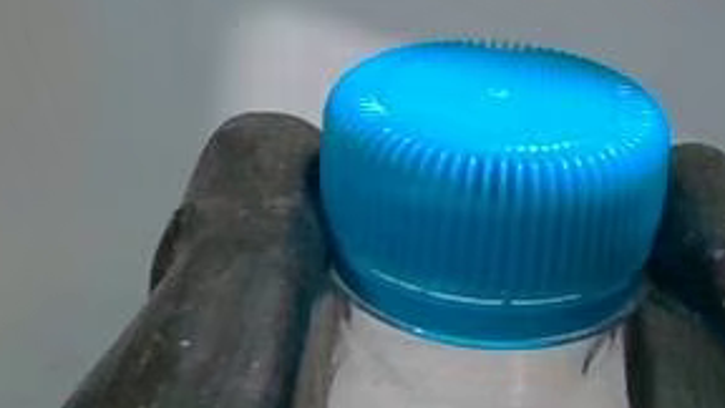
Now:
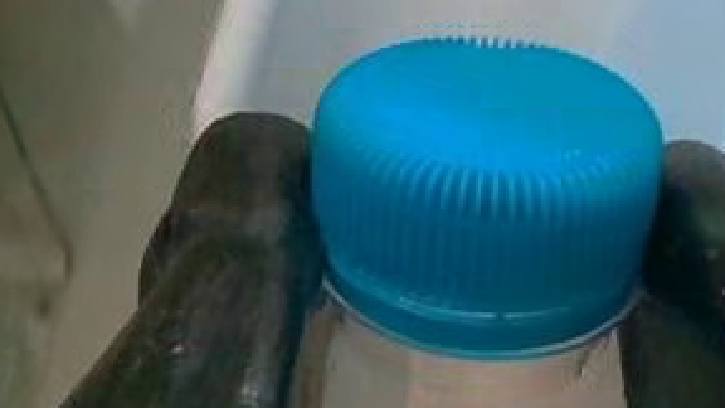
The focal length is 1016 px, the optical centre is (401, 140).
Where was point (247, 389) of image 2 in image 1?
on the gripper
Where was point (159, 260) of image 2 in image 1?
on the gripper
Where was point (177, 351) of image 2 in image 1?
on the gripper
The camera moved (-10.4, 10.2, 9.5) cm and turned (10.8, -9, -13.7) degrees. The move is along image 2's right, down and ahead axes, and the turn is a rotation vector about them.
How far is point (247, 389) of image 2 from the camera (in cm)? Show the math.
Same point in image 1: it moves with the camera, so can't triangulate
Estimated depth: about 6.2 cm
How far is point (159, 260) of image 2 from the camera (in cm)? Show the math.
Same point in image 1: it moves with the camera, so can't triangulate
Estimated depth: about 7.7 cm
